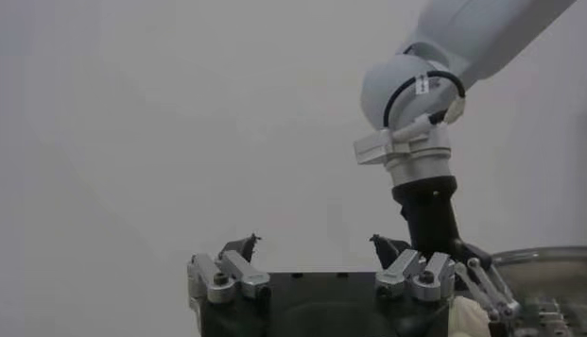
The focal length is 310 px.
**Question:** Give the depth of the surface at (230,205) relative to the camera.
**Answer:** Depth: 0.663 meters.

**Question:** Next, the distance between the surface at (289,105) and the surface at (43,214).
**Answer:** They're about 0.551 meters apart.

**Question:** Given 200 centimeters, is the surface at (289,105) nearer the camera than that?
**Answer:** yes

